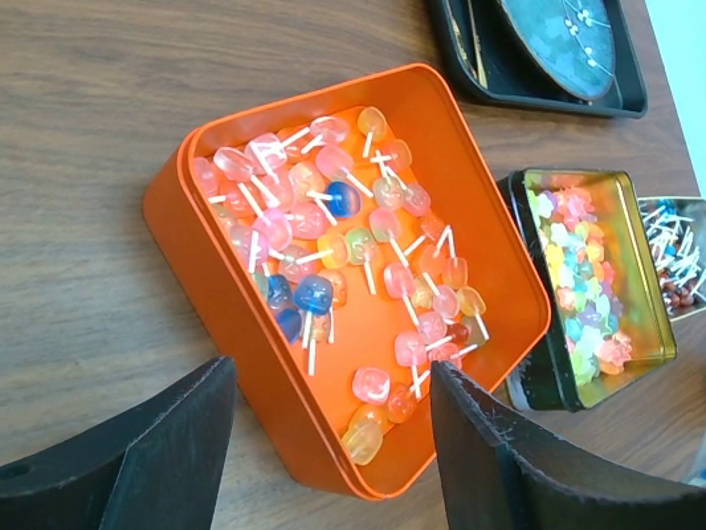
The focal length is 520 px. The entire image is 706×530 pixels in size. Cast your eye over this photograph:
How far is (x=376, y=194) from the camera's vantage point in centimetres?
33.3

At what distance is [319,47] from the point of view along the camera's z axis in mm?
342

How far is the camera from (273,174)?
285mm

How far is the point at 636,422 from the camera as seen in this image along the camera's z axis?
0.474m

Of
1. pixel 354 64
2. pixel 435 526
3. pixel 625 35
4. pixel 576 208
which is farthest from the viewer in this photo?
pixel 625 35

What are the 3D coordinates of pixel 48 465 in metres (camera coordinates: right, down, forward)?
(-0.044, 0.029, 0.074)

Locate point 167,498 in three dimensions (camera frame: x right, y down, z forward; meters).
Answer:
(-0.034, 0.043, 0.093)

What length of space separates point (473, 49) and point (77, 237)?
13.88 inches

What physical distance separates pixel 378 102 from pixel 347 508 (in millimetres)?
247

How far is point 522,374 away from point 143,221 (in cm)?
26.8

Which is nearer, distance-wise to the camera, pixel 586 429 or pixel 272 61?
pixel 272 61

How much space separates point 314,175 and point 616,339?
313 mm

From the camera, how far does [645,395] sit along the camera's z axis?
495mm

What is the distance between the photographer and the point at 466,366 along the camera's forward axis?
0.333 m

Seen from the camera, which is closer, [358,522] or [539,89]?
[358,522]

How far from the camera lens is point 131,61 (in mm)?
263

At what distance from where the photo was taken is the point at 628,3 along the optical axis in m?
0.699

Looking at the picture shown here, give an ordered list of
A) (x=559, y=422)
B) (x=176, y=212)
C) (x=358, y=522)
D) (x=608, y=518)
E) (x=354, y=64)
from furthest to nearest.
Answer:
(x=559, y=422)
(x=354, y=64)
(x=358, y=522)
(x=176, y=212)
(x=608, y=518)

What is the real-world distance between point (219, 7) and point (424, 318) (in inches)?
8.75

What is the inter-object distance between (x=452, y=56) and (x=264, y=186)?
8.33 inches

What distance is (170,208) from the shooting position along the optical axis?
223 mm

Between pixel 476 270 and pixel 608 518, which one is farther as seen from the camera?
pixel 476 270

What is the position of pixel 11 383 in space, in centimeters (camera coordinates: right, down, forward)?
(-13.5, 4.7, 20.2)
